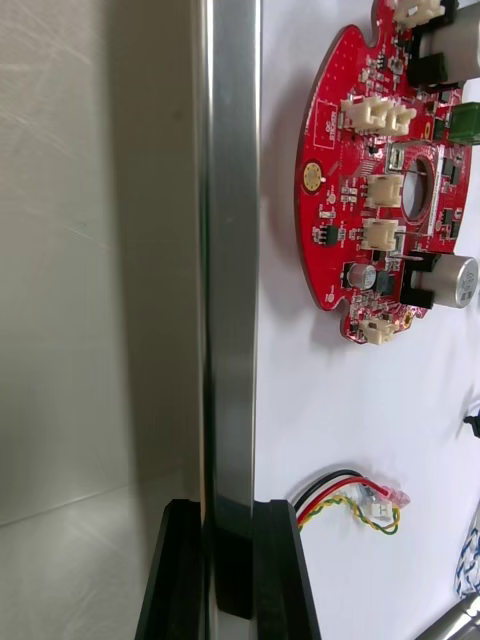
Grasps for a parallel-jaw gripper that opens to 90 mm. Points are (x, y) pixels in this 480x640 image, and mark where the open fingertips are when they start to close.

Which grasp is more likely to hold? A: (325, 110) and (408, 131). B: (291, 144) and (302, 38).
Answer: A

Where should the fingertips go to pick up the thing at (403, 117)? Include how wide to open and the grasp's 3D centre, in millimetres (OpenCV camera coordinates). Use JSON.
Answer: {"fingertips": [[298, 107], [425, 129]], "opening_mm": 57, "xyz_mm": [40, -58, 113]}

